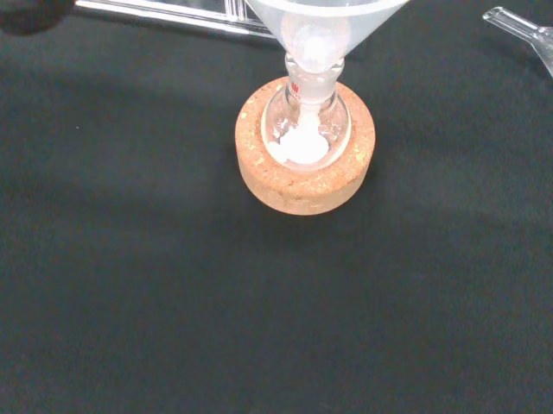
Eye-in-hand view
> Which lies at a shorter distance from the camera: the small round-bottom flask at [307, 130] or pixel [228, 96]?
small round-bottom flask at [307, 130]
> How far are pixel [228, 96] and the small round-bottom flask at [307, 130] from each other? Measure in cm. Digits only.
8.1
> In terms of distance from the camera, does pixel [221, 63] exceed pixel [330, 231]?
Yes
> Could you estimate how far pixel [428, 318] is from the camera? Measure in cm. Digits only.
28.7
> Is pixel [66, 144] less than 40 cm from the camera?
Yes
> Please estimate how far pixel [418, 38] lies from pixel [221, 63]. Measure in cm. Digits only.
13.5
